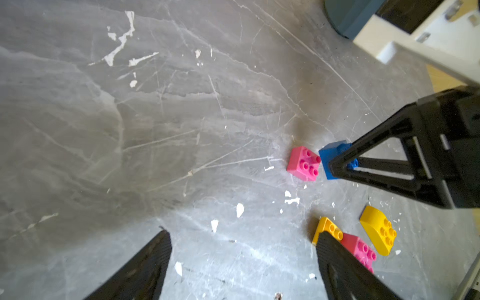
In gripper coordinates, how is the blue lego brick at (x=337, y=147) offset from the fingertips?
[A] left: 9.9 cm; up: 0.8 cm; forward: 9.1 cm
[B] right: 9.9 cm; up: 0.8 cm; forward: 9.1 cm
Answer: B
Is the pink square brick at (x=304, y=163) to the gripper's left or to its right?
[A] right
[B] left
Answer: A
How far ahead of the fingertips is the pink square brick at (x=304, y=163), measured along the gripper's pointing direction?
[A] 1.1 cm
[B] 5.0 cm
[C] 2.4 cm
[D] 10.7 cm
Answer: D
